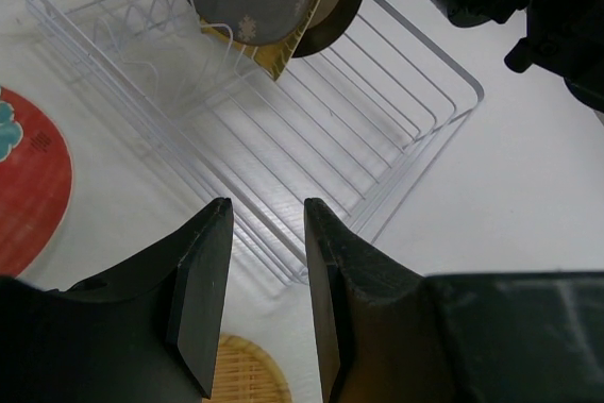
Prompt: Does the yellow woven fan-shaped plate seen at (250,381) lie left or right of the jaws? Format: JSON
Response: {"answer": "left"}

Prompt: Does the dish rack seen at (354,121) lie left or right of the jaws? Format: JSON
Response: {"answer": "right"}

Prompt: I need the approach-axis distance from the fingertips to the dish rack seen at (354,121). Report lengths in m. Format: JSON
Response: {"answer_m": 0.288}

Prompt: Give me the depth of the yellow woven fan-shaped plate seen at (250,381). Report lengths in m. Format: JSON
Response: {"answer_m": 0.335}

